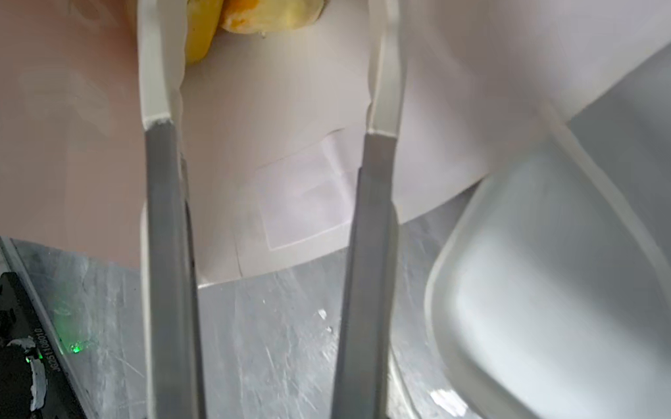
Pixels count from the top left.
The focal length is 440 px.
<question>Is the point at column 333, row 347 nearer the camera than the point at column 613, row 178, or is it the reverse? Reply in plain English.</question>
<answer>the point at column 613, row 178</answer>
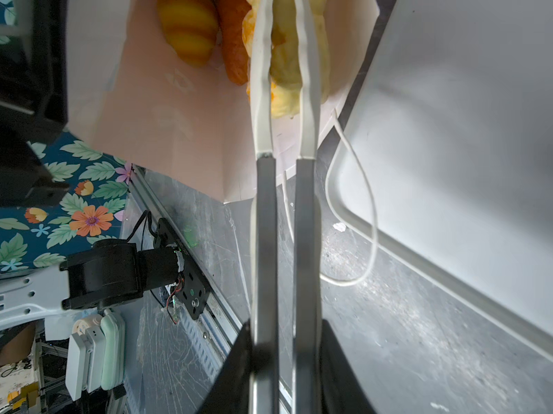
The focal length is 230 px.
<question>Is the point at column 294, row 376 nearer the camera than the point at column 64, row 96, or is it the reverse? Reply in plain English.</question>
<answer>the point at column 294, row 376</answer>
